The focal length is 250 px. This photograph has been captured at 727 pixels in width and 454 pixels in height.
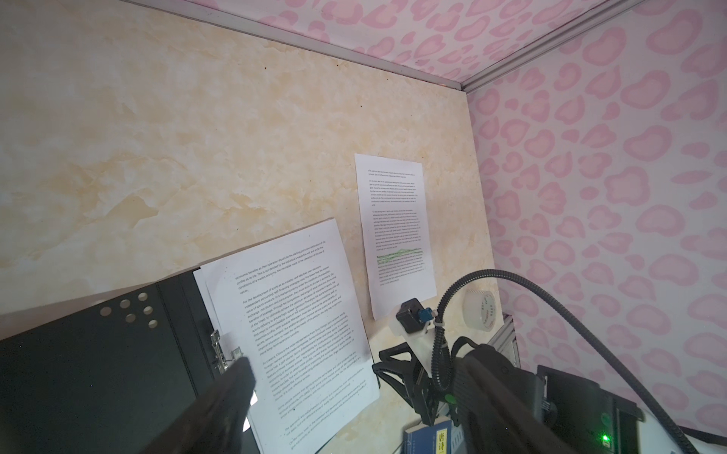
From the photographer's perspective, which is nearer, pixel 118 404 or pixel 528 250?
pixel 118 404

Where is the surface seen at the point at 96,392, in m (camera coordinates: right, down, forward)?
(-0.245, 0.147, 0.241)

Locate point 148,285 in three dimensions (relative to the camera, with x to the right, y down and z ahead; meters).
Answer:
(-0.224, 0.060, 0.278)

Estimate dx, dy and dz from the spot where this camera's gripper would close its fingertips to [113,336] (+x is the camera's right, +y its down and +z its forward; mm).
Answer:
(-239, 51, 158)

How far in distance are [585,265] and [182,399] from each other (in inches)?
36.81

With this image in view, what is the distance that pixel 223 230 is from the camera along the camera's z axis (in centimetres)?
33.0

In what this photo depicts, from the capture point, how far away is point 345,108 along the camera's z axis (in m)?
0.478

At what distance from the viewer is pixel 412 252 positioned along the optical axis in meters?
0.565

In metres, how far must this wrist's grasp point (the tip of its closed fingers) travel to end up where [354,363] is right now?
0.381

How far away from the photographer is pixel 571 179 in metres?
0.690

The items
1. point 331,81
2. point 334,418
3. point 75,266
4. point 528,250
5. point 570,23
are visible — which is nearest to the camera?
point 75,266

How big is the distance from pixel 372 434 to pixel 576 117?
0.842 metres

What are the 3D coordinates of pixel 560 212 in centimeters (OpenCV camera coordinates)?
(58.4, -3.8, 72.1)

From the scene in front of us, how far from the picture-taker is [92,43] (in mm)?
266

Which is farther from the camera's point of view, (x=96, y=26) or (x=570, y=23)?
(x=570, y=23)

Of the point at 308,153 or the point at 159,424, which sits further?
the point at 308,153

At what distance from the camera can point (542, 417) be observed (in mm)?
275

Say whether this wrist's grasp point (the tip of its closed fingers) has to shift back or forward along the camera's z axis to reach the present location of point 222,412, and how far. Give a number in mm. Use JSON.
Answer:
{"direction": "back", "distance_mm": 21}

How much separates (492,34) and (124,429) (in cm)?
88.5

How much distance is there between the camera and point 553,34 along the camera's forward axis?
635 mm

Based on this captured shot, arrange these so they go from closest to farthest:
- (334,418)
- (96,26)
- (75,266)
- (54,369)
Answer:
(54,369) → (75,266) → (96,26) → (334,418)

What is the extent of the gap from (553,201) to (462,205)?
263mm

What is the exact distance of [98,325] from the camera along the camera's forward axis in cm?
24.6

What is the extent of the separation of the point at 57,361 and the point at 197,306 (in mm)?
112

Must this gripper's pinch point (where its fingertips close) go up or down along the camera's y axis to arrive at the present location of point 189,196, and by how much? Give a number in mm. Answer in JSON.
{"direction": "up", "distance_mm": 86}

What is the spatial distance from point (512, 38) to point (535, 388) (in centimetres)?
73.3

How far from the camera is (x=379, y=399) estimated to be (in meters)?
0.470
